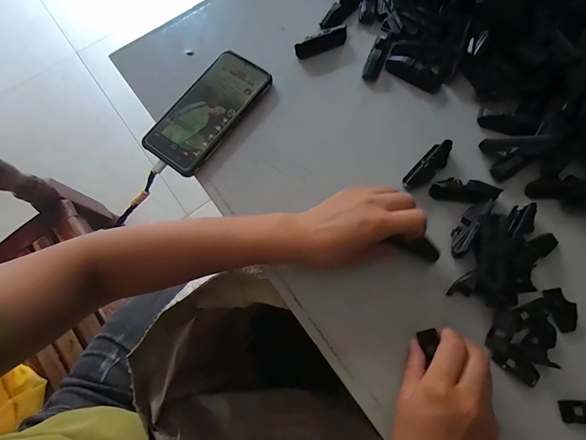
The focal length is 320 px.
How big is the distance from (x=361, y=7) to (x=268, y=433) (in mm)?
597

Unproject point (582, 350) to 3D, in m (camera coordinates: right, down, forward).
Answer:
(0.280, 0.126, 0.306)

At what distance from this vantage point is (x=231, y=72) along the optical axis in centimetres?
40.3

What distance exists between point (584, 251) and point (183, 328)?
0.447 metres

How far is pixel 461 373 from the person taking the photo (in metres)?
0.256

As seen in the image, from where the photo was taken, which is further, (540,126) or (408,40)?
(408,40)

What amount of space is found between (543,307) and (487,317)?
58 millimetres

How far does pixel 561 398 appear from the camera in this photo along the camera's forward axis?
0.296 metres

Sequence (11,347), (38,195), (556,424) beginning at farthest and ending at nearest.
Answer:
1. (38,195)
2. (556,424)
3. (11,347)

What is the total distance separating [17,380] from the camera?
562 mm

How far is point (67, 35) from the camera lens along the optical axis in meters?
1.211

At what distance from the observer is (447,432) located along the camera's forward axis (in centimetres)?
24.2

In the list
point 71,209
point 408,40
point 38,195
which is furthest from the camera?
point 71,209

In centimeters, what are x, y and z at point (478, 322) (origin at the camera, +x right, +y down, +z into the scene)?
(18.7, 10.3, 31.8)

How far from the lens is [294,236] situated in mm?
295

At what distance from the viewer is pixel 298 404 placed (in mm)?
500

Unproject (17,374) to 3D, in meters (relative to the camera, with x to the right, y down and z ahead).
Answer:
(-0.494, 0.276, 0.565)

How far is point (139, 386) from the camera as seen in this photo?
349 mm

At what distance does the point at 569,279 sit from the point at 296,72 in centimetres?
39.2

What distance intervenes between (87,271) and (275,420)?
350mm

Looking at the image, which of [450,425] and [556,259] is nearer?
[450,425]

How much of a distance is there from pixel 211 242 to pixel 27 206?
59.5 cm

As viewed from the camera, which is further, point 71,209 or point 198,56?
point 71,209
